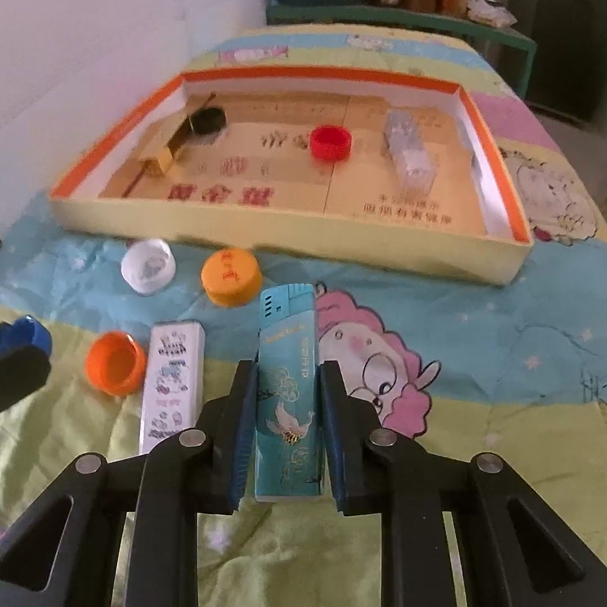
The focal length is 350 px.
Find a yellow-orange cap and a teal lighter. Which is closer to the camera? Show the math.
Yellow-orange cap: at (230, 275), depth ~ 16.6 cm
Teal lighter: at (289, 442), depth ~ 10.3 cm
Compare the depths: 10.3 < 16.6
Closer: teal lighter
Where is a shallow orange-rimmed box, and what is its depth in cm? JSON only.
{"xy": [492, 257], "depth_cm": 15.1}
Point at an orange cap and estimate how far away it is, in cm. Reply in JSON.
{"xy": [114, 361], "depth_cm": 15.0}
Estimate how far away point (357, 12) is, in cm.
74.1
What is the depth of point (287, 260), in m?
0.18
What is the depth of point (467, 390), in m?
0.13
